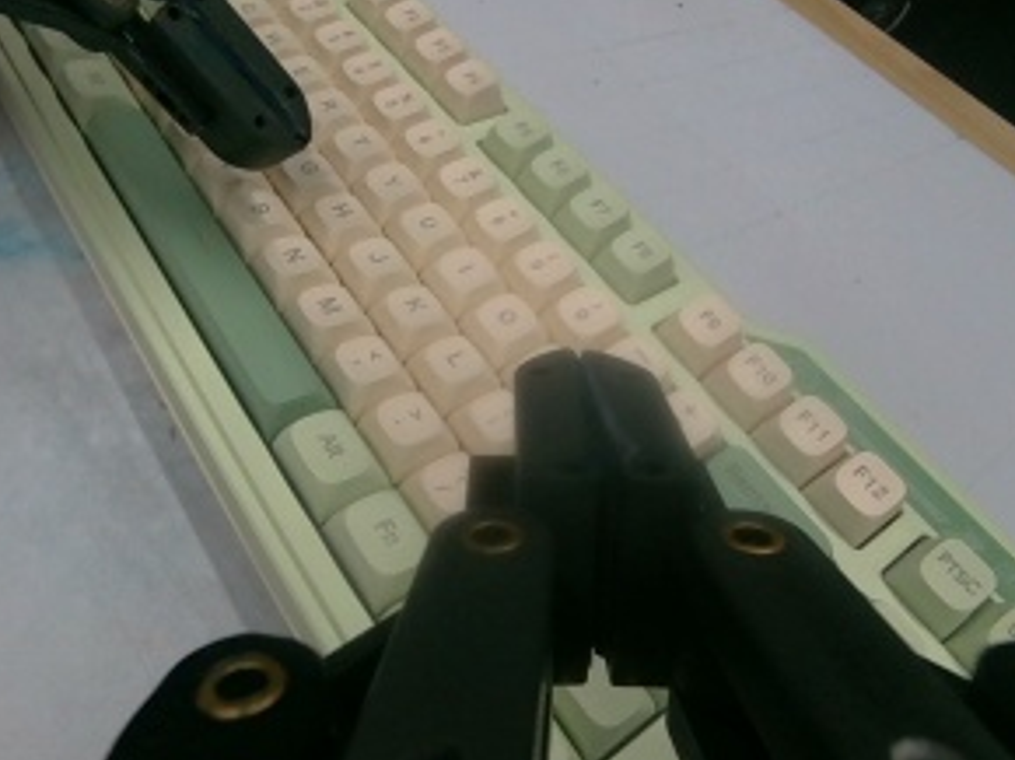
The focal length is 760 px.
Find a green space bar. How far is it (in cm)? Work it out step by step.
Pixel: (278, 387)
Opposite edges: (173, 284), (232, 246)
Apparent size = sqrt((232 - 173)**2 + (284 - 246)**2) = 70 px
Actual size ~ 1.7 cm
Depth = focal length * actual size / apparent size = 760 * 1.7 / 70 = 18.5 cm
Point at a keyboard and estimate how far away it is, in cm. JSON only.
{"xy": [341, 285], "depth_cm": 20.1}
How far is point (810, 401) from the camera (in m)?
0.19
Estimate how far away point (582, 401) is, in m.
0.10
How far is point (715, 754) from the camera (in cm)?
6.8
